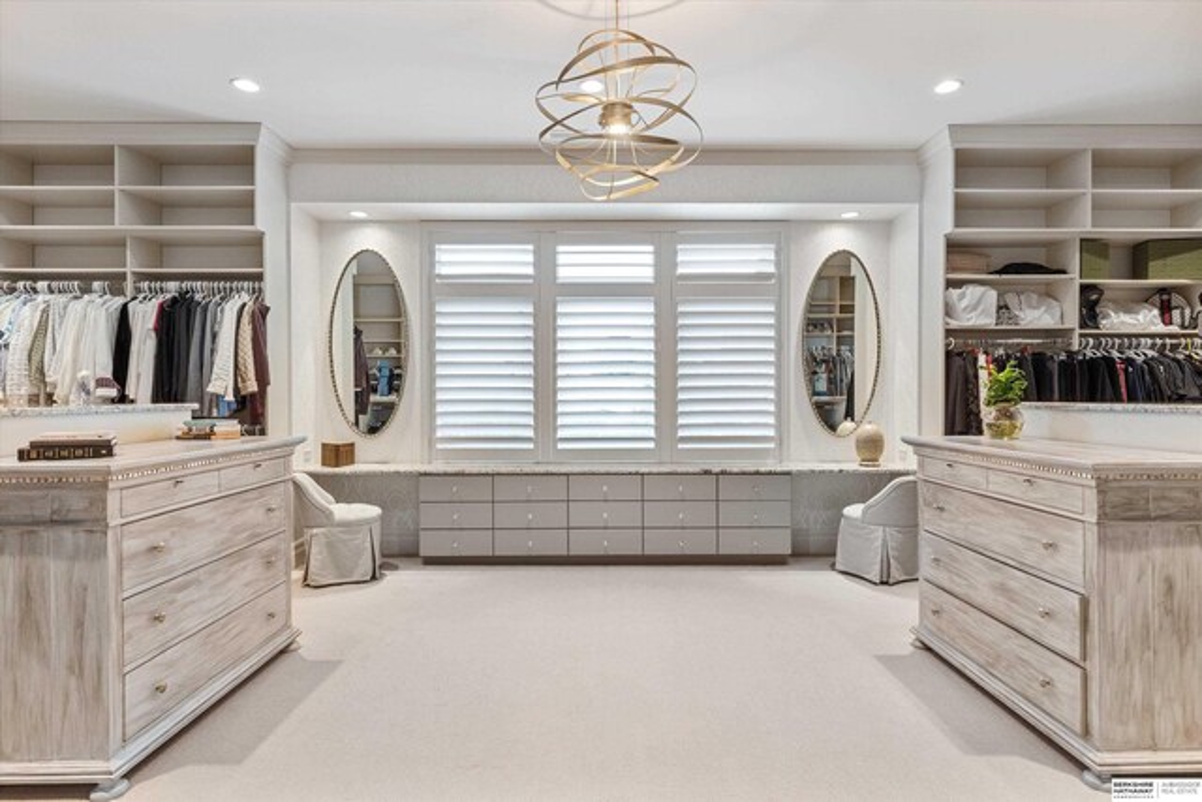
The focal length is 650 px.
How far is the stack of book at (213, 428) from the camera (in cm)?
293.9
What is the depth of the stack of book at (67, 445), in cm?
208.4
